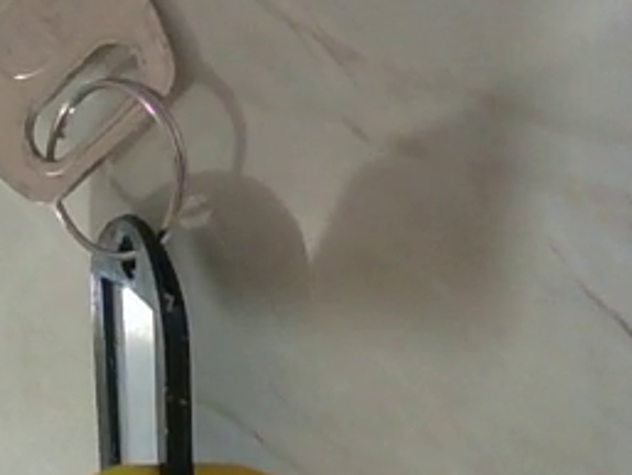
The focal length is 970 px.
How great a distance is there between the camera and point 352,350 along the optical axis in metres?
0.094

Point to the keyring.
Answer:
[165,289]

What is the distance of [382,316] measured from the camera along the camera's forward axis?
0.299 ft

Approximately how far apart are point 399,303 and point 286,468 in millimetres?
23

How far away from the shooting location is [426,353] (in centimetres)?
9.1

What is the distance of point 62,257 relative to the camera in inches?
4.16

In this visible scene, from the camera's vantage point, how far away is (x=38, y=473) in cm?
11.7

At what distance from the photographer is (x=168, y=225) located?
0.098 meters

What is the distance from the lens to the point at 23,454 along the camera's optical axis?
11.7 centimetres

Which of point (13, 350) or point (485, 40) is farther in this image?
point (13, 350)

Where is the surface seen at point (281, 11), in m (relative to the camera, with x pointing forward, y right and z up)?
(0.087, -0.003, 0.021)

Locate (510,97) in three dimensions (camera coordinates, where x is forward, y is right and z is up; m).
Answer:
(0.081, 0.016, 0.012)

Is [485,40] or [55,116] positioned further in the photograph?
[55,116]

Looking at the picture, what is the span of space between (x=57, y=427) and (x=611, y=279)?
0.065 meters

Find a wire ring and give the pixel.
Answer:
(180, 148)

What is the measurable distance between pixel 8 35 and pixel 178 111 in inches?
0.88

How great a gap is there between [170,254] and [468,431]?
0.033 metres

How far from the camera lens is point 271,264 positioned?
95 millimetres
